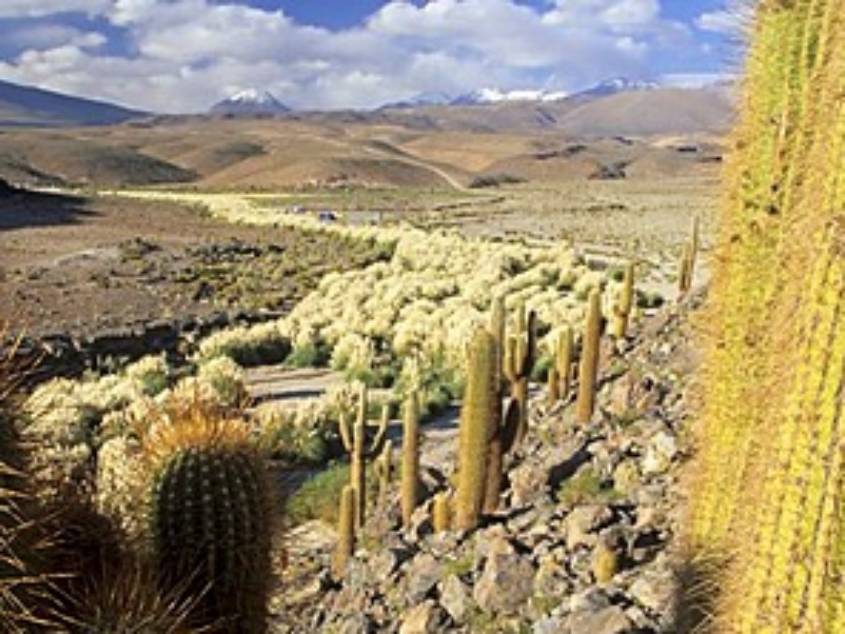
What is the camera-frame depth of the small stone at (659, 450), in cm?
868.0
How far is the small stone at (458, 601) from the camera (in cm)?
752.7
